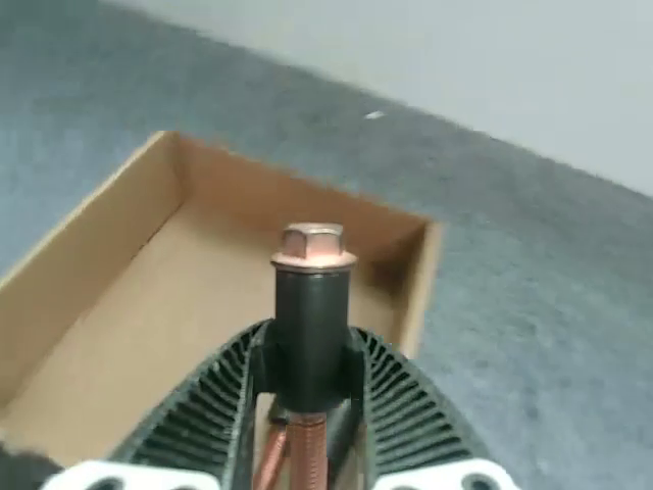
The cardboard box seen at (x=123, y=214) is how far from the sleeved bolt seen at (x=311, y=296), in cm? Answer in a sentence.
A straight line from the sleeved bolt seen at (x=311, y=296) to the cardboard box seen at (x=123, y=214) would be 15.6 cm long.
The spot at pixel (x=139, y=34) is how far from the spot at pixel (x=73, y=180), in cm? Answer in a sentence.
A straight line from the spot at pixel (x=73, y=180) to the spot at pixel (x=139, y=34) would be 20.4 cm long.
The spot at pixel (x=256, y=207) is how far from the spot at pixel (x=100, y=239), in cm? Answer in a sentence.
A straight line from the spot at pixel (x=100, y=239) to the spot at pixel (x=256, y=207) would be 8.2 cm long.
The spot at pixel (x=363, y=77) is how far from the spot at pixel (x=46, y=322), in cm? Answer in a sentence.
A straight line from the spot at pixel (x=46, y=322) to the spot at pixel (x=363, y=77) would be 29.3 cm long.
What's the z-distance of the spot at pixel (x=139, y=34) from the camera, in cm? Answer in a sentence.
The range from the camera to the spot at pixel (x=139, y=34) is 42.6 cm.
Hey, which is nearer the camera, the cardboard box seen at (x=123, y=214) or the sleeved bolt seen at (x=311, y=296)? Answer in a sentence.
In this photo, of the cardboard box seen at (x=123, y=214) and the sleeved bolt seen at (x=311, y=296), the one closer to the camera is the sleeved bolt.
